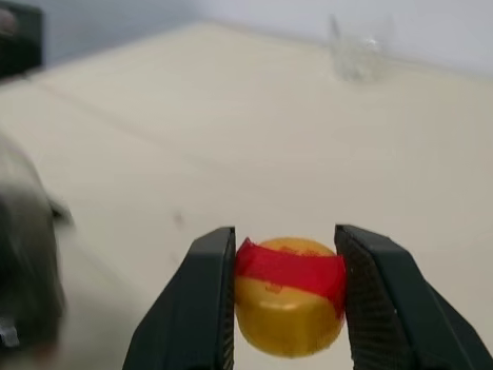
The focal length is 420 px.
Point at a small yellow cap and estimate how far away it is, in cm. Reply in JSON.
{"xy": [290, 299], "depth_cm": 8.0}
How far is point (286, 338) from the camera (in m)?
0.081
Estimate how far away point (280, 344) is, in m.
0.082
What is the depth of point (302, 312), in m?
0.079
